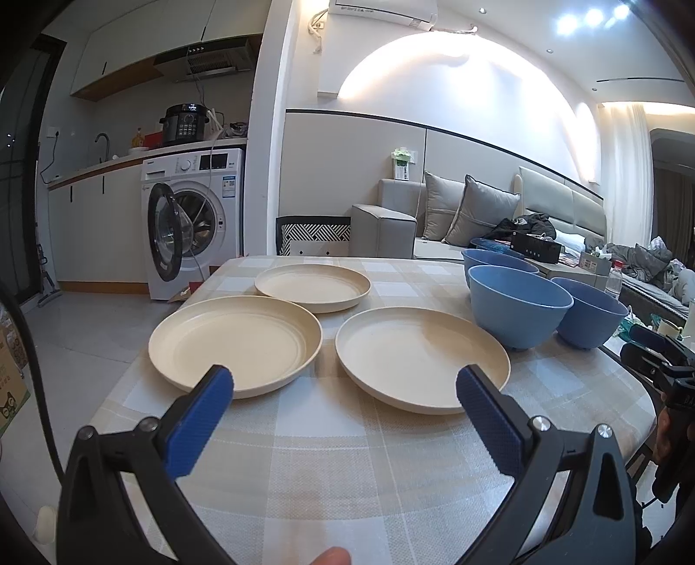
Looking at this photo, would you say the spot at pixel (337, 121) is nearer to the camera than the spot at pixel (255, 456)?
no
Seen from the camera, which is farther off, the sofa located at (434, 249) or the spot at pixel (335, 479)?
My answer is the sofa located at (434, 249).
